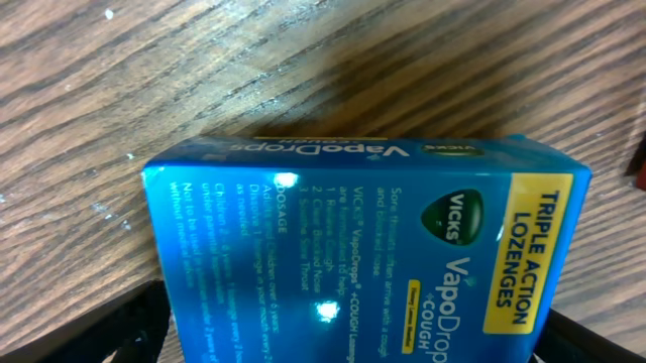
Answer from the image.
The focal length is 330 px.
1. Would you say pixel (58,122) lies more than 20cm from where the camera is? (Y/N)
N
2. Is pixel (63,130) nearer to the camera than pixel (465,291), or the other way round?
pixel (465,291)
3. Give the range difference of pixel (640,257) relative to pixel (190,268). (Unit: cm)
approximately 2.9cm
